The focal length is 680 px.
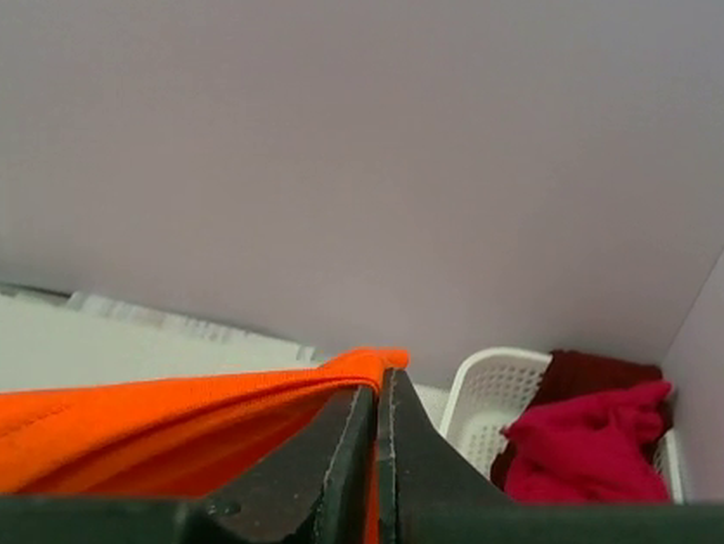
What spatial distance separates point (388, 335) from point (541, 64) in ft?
1.22

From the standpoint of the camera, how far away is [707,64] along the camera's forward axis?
0.58 m

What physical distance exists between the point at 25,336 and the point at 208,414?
2.578ft

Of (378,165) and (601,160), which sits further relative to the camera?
(378,165)

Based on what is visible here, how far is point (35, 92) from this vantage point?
746 millimetres

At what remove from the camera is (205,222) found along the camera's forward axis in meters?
0.80

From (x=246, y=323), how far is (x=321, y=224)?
19.3 centimetres

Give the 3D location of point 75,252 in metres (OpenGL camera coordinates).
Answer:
(-0.355, 0.024, -0.867)

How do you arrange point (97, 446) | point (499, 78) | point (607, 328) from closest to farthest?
point (97, 446) < point (499, 78) < point (607, 328)

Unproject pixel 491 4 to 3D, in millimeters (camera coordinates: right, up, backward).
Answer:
(113, 233, -597)

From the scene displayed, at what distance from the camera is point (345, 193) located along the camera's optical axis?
73.7 cm

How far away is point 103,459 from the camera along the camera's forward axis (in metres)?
0.13

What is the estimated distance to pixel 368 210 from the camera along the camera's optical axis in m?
0.74

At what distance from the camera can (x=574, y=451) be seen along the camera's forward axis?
0.62 metres

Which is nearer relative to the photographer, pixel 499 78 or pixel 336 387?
pixel 336 387

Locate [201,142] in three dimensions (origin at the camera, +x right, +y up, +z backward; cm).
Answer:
(-16.9, 13.6, -74.0)

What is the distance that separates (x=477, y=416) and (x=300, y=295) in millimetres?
257

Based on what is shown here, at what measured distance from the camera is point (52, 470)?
0.13 meters

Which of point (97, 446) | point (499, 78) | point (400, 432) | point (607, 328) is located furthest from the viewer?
point (607, 328)

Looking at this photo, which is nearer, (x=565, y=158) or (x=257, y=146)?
(x=565, y=158)

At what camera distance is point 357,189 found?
731mm

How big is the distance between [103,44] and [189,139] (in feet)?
0.39

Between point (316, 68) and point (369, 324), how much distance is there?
316 mm
